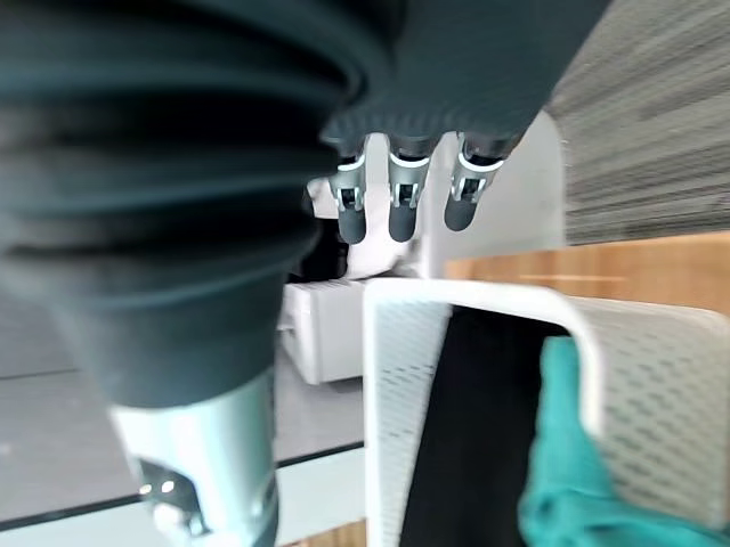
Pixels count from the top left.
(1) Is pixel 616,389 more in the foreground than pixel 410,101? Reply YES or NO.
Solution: NO
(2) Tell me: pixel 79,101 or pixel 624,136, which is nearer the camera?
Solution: pixel 79,101
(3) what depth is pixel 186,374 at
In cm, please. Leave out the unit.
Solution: 6.3
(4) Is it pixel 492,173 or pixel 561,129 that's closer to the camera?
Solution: pixel 492,173
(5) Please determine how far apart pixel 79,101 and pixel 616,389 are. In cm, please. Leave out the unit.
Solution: 20.8
